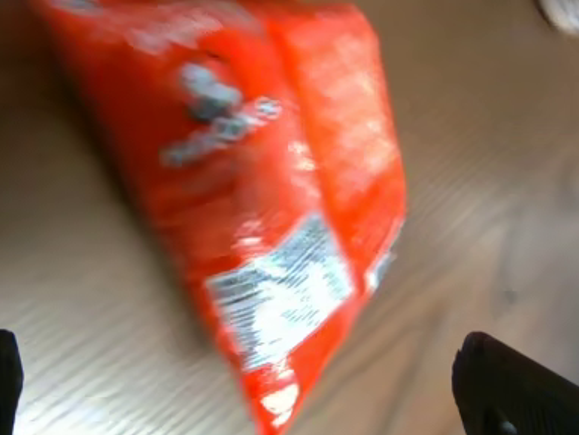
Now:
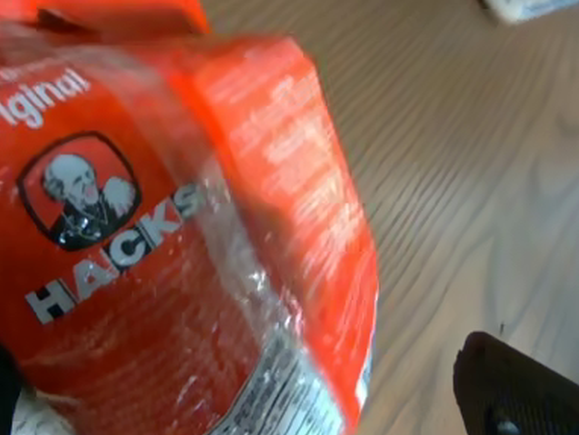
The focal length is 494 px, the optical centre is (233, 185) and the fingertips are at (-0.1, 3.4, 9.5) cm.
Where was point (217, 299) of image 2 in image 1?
[278, 176]
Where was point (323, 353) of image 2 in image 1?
[346, 239]
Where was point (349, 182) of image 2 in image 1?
[391, 129]
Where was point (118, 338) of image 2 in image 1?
[212, 186]
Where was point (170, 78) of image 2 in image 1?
[267, 26]
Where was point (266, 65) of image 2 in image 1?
[333, 25]
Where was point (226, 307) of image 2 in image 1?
[284, 182]
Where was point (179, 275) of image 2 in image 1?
[257, 154]
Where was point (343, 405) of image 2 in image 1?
[355, 280]
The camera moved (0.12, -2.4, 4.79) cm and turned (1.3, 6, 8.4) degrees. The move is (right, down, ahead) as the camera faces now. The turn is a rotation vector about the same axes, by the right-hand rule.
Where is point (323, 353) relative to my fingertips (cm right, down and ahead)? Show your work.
Same point in image 1: (346, 239)
Lens distortion: small
With the camera's turn undone = (346, 239) rotated by (-1.3, -6, -8.4) degrees = (300, 236)
Parallax in y = 236 - 353 = -117 px
Pixels from centre = 236 - 185 = 51 px
Depth = (focal length * move down - pixels from centre * move ahead) / parallax = (494 * (-2.4) - 51 * 4.79) / (-117) = (-1185.6 - 244.29) / (-117) = -1429.89 / (-117) = 12.2 cm
Right of the camera = (x - centre x) * depth / focal length = (323 - 233) * 12.2 / 494 = 2.2 cm
Down from the camera = (y - centre y) * depth / focal length = (353 - 185) * 12.2 / 494 = 4.1 cm
From the fingertips = (right, down, depth) - fingertips = (2.2, 4.1, 12.2) - (-0.1, 3.4, 9.5) = (2.3, 0.7, 2.7) cm
Between the fingers? no
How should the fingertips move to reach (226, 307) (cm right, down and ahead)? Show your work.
Same point in image 1: (284, 182)
Lens distortion: small
With the camera's turn undone = (284, 182) rotated by (-1.3, -6, -8.4) degrees = (232, 190)
Parallax in y = 190 - 307 = -117 px
Pixels from centre = 190 - 185 = 5 px
Depth = (focal length * move down - pixels from centre * move ahead) / parallax = (494 * (-2.4) - 5 * 4.79) / (-117) = (-1185.6 - 23.95) / (-117) = -1209.55 / (-117) = 10.3 cm
Right of the camera = (x - centre x) * depth / focal length = (226 - 233) * 10.3 / 494 = -0.1 cm
Down from the camera = (y - centre y) * depth / focal length = (307 - 185) * 10.3 / 494 = 2.5 cm
From the fingertips = (right, down, depth) - fingertips = (-0.1, 2.5, 10.3) - (-0.1, 3.4, 9.5) = (0.0, -0.9, 0.8) cm
Between the fingers? maybe
